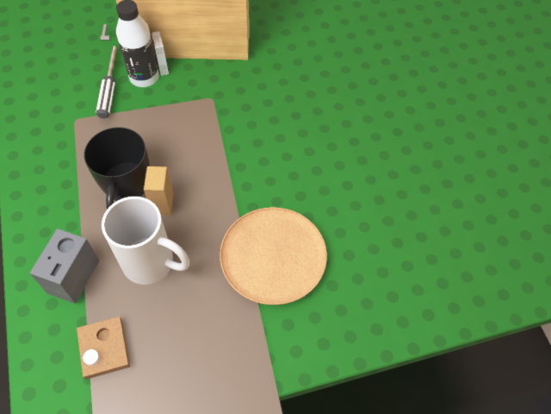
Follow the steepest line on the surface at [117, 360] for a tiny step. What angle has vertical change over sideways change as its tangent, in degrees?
approximately 0°
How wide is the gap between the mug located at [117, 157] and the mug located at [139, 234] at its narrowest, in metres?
approximately 0.027 m
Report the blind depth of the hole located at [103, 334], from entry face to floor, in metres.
approximately 0.009 m
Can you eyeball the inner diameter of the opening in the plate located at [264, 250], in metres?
approximately 0.143 m
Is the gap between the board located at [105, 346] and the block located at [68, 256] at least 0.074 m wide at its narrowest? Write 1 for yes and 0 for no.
0
